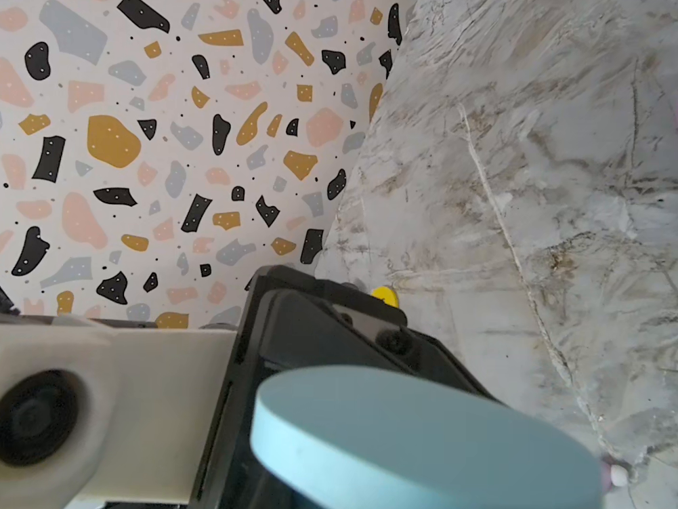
what's the real distance the surface at (414,285) to the surface at (441,188)
(Unit: m) Leave out the unit.
Answer:
0.106
Work out how far the surface at (311,72) is from the camera's viewpoint. (Unit: m) Leave out the unit.
Answer:
0.646
Distance of the surface at (506,329) from the lens? (Unit: m) Leave out the unit.
Answer:
0.415
What's the range from the camera to the surface at (414,285)? (Unit: m) Leave out the unit.
Answer:
0.511
